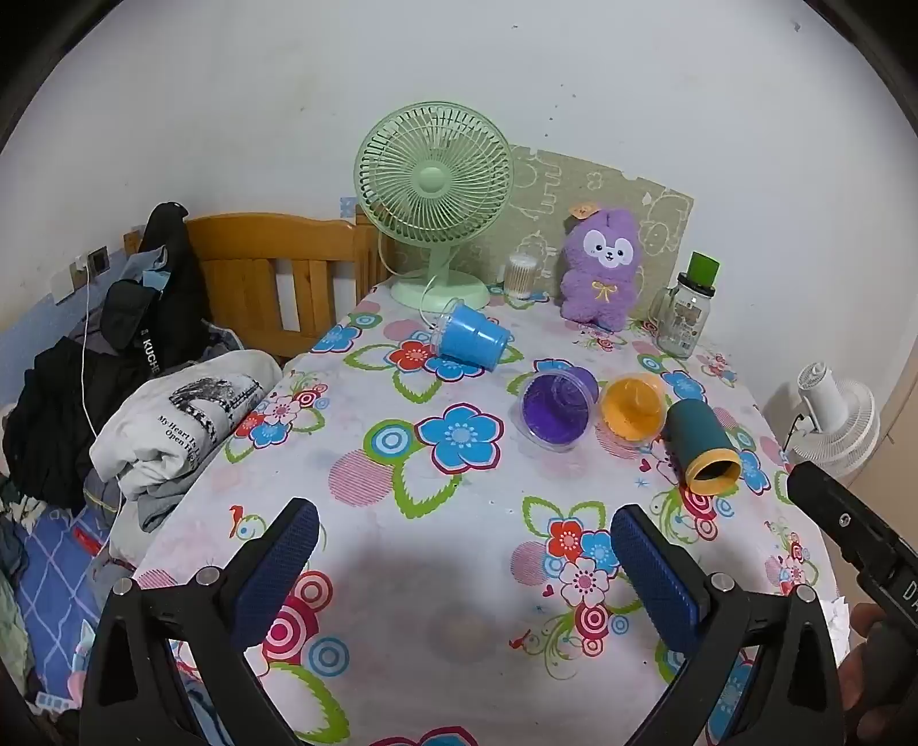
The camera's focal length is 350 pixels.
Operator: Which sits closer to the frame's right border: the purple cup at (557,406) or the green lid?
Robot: The green lid
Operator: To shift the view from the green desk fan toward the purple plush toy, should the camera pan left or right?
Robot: Right
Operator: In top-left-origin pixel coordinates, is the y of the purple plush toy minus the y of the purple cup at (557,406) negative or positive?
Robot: Negative
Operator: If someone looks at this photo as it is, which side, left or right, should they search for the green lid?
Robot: Right
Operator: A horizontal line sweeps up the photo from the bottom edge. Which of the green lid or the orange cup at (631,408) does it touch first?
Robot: The orange cup
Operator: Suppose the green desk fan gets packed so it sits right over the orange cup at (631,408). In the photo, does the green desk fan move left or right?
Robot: Right
